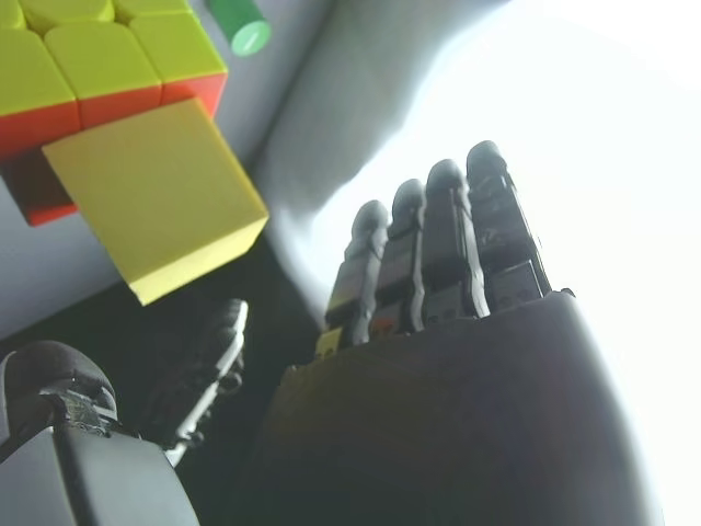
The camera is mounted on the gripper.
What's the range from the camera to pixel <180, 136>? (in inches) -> 6.0 inches
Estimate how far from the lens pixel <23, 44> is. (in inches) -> 4.6 inches
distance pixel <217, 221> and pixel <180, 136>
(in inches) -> 1.6 inches
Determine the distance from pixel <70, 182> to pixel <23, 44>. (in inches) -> 1.8 inches
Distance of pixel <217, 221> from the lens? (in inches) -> 5.9 inches
